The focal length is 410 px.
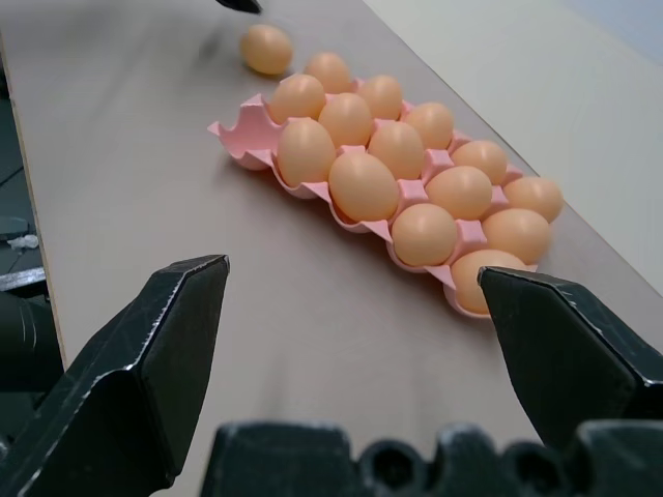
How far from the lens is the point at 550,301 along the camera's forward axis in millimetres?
74

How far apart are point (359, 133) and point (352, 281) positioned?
106mm

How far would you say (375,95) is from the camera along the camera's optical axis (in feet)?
1.031

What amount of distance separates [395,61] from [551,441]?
44.8 centimetres

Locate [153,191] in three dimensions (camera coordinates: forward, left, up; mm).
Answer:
(268, 113, 37)

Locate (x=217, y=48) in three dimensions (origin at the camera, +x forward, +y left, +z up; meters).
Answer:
(0.387, 0.104, 0.190)

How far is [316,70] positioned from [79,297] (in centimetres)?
23.6

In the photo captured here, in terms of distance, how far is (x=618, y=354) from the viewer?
0.198 ft

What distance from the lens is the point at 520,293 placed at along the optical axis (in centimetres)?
8.5

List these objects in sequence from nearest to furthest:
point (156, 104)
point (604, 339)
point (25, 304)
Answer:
1. point (604, 339)
2. point (156, 104)
3. point (25, 304)

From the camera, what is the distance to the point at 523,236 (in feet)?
0.838

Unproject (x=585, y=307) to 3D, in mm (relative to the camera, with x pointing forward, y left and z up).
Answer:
(69, -44, -10)

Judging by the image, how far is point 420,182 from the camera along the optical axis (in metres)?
0.273

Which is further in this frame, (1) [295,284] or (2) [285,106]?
(2) [285,106]

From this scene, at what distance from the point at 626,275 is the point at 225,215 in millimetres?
303

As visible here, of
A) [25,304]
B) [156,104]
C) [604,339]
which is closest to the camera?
[604,339]

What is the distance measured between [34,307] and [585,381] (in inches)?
21.02

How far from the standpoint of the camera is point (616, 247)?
33.0 cm

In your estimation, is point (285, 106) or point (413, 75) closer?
point (285, 106)

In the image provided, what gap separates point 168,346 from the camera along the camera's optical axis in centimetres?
6.4

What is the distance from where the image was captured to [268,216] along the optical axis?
0.276m

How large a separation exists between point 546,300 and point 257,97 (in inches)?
10.73

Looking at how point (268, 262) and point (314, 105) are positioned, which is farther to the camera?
point (314, 105)
